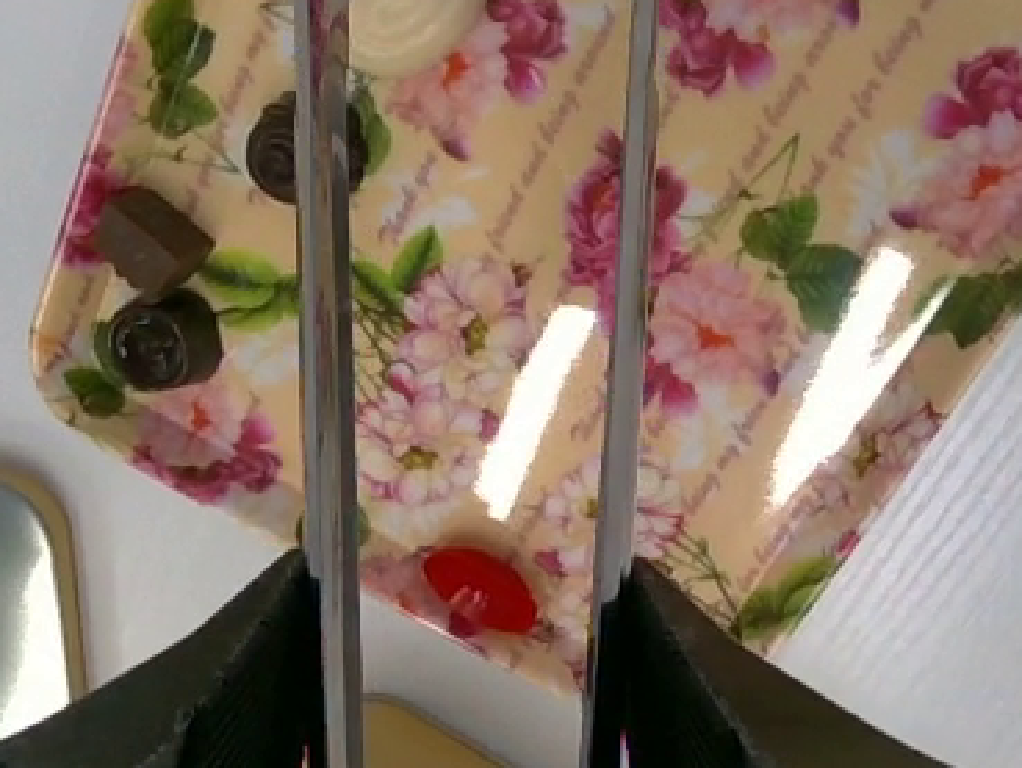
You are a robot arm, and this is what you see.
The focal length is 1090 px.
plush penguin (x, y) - No plush penguin in this image
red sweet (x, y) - (483, 591)
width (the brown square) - 2.7 centimeters
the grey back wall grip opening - Not in this picture
